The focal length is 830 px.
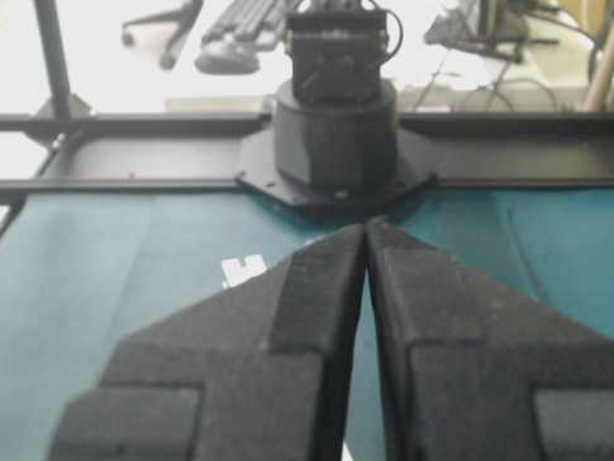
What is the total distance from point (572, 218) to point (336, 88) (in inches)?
9.33

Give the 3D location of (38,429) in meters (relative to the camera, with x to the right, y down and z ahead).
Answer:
(-0.168, 0.125, 0.525)

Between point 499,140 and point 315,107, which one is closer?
point 315,107

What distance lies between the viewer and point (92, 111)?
0.929 m

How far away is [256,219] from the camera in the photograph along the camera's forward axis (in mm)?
747

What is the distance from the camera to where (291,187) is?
729 mm

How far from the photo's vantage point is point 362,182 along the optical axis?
718 mm

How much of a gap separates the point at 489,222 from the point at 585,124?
0.244 m

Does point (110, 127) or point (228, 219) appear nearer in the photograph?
point (228, 219)

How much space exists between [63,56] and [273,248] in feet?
1.103

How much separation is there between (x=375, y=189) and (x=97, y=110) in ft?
1.308

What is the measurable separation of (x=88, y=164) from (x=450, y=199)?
358 mm

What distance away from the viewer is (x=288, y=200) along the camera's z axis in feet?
2.334

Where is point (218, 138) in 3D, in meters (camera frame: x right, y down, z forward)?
(-0.094, -0.099, 0.887)

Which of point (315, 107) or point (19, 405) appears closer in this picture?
point (19, 405)

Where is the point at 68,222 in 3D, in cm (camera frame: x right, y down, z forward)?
(-21.2, -0.7, 74.3)

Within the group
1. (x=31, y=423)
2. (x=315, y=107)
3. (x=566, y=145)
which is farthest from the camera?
(x=566, y=145)

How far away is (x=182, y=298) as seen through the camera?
642 mm

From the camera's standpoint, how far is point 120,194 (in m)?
0.784

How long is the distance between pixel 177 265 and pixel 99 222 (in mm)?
106

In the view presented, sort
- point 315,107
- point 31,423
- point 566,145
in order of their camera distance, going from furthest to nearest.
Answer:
point 566,145, point 315,107, point 31,423

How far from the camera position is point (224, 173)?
811 mm

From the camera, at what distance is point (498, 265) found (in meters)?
0.651
